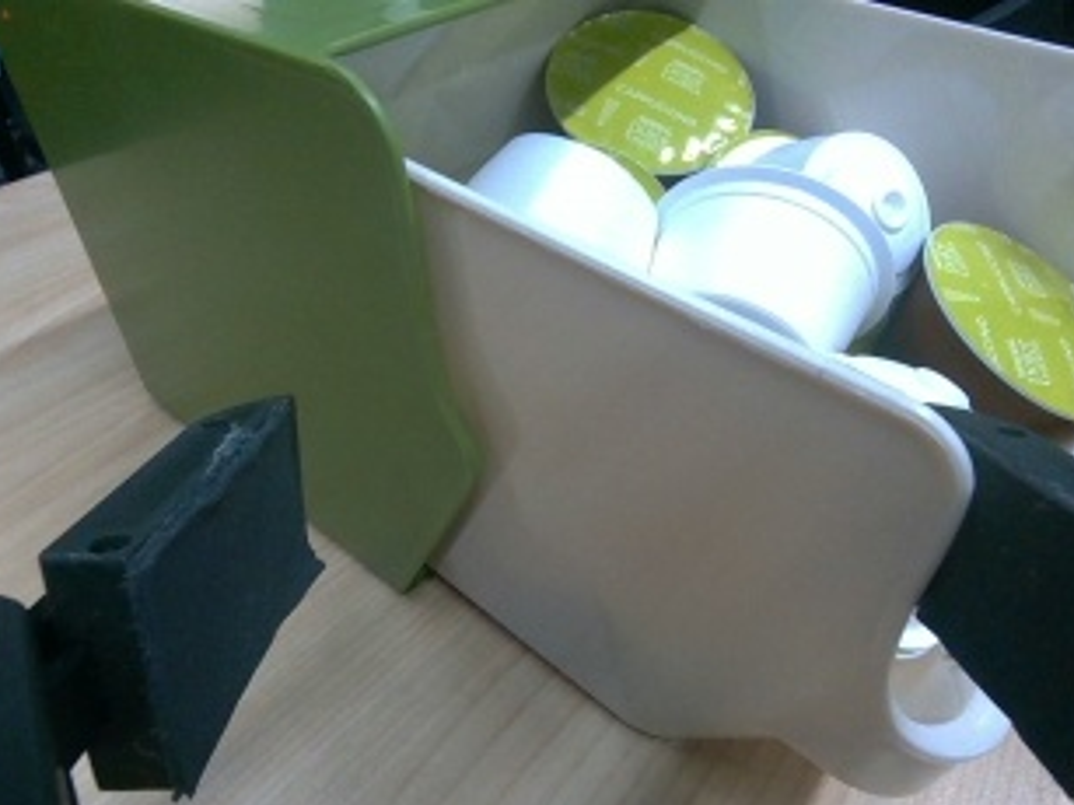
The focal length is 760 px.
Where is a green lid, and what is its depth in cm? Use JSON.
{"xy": [645, 78], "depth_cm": 19.1}
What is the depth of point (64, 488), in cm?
21.8
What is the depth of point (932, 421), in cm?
6.8
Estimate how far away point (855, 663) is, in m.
0.09
